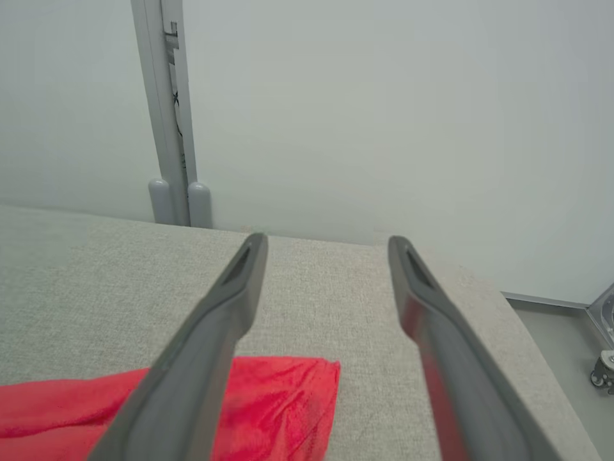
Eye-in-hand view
The nearer to the camera, of the spot at (224, 155) and the spot at (568, 294), is the spot at (224, 155).
Checking the spot at (371, 436) against the spot at (496, 258), the farther from the camera turns out to be the spot at (496, 258).
Of the spot at (61, 283) and the spot at (550, 250), the more remote from the camera is the spot at (550, 250).
Taking depth into account, the spot at (371, 436) and the spot at (196, 221) are 53 cm apart.
The spot at (61, 283) and the spot at (496, 258) are 73 cm apart.
